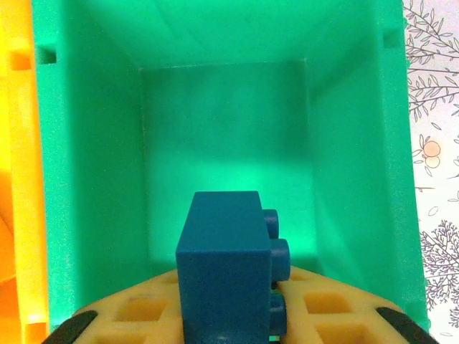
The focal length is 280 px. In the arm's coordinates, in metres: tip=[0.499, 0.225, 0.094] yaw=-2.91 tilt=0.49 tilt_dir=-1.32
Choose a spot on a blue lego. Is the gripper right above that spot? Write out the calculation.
Blue lego: pixel (230, 254)
Spot straight below the gripper: (235, 278)
Gap right in the image ≈ -0.001 m
Gap up in the image ≈ 0.017 m
Image right, in the arm's axes = (cos(yaw), sin(yaw)) = (cos(-2.91), sin(-2.91)) = (-0.973, -0.230)
Image up, in the arm's axes = (-sin(yaw), cos(yaw)) = (0.230, -0.973)
Move = gap right * image right + gap up * image up = -0.001 * (-0.973, -0.230) + 0.017 * (0.230, -0.973) = (0.005, -0.016) m
Target = tip + move = (0.499, 0.225) + (0.005, -0.016) = (0.504, 0.209) m
Length of the move = sqrt(0.005^2 + (-0.016)^2) = 0.017 m
Lined up (within 0.02 m)? 0.017 < 0.02, so yes
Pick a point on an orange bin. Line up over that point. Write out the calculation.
Orange bin: pixel (24, 318)
Spot straight below the gripper: (235, 278)
Gap right in the image ≈ -0.068 m
Gap up in the image ≈ -0.012 m
Image right, in the arm's axes = (cos(yaw), sin(yaw)) = (cos(-2.91), sin(-2.91)) = (-0.973, -0.230)
Image up, in the arm's axes = (-sin(yaw), cos(yaw)) = (0.230, -0.973)
Move = gap right * image right + gap up * image up = -0.068 * (-0.973, -0.230) + (-0.012) * (0.230, -0.973) = (0.063, 0.027) m
Target = tip + move = (0.499, 0.225) + (0.063, 0.027) = (0.562, 0.252) m
Length of the move = sqrt(0.063^2 + 0.027^2) = 0.069 m
Lined up before the move (within 0.02 m)? 0.069 >= 0.02, so no
